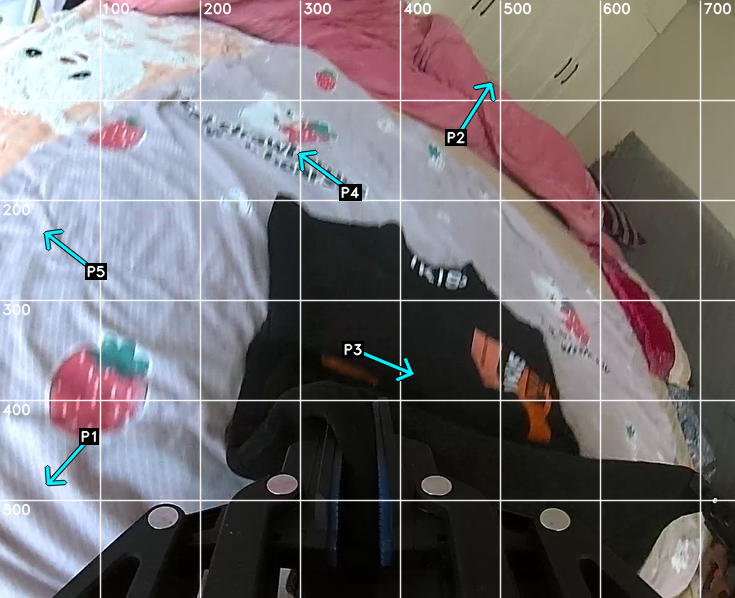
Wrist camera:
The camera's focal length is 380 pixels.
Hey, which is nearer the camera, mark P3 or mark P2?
Mark P3, by the look of it.
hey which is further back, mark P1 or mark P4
Mark P4 is further away.
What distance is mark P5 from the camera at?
8.0 in.
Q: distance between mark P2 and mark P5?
Approximately 51.2 in.
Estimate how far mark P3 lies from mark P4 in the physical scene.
approx 12.0 in
